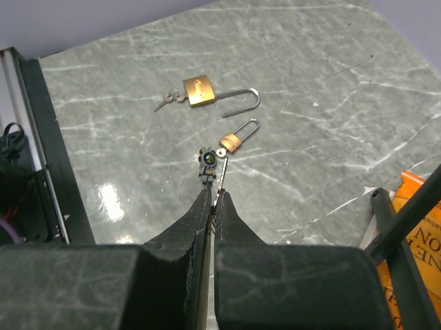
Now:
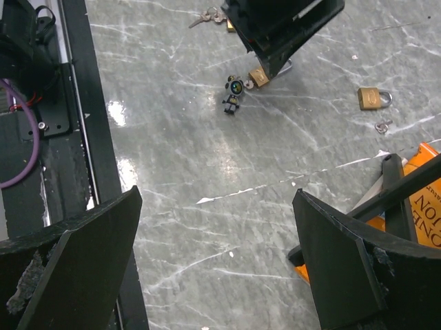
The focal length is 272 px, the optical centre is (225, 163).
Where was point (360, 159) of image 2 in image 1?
[348, 200]
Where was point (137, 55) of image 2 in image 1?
[109, 147]
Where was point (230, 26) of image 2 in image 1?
[192, 102]
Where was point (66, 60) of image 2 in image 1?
[40, 167]
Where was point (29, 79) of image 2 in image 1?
[1, 196]
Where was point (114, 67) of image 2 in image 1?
[87, 164]
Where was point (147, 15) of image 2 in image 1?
[113, 109]
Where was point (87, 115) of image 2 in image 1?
[66, 216]
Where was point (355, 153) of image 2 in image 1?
[342, 196]
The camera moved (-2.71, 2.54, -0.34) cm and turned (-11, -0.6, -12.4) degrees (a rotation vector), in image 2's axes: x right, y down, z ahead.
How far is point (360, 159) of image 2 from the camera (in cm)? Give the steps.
Match in image 1: (348, 200)
Lens distortion: small
With the camera's turn undone = (348, 200) rotated by (11, 0.6, 12.4) degrees = (344, 174)
Parallax in x = 344 - 360 = -16 px
Pixels from centre = 344 - 225 = 119 px
Depth = (focal length * move right - pixels from centre * move ahead) / parallax = (272 * (-2.71) - 119 * (-0.34)) / (-16) = (-737.12 - (-40.46)) / (-16) = -696.66 / (-16) = 43.5 cm
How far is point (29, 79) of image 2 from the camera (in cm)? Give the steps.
Match in image 1: (1, 196)
Lens distortion: small
With the camera's turn undone = (1, 196) rotated by (11, 0.6, 12.4) degrees = (7, 95)
Parallax in x = 7 - 29 = -22 px
Pixels from centre = 7 - 225 = -218 px
Depth = (focal length * move right - pixels from centre * move ahead) / parallax = (272 * (-2.71) - (-218) * (-0.34)) / (-22) = (-737.12 - 74.12) / (-22) = -811.24 / (-22) = 36.9 cm
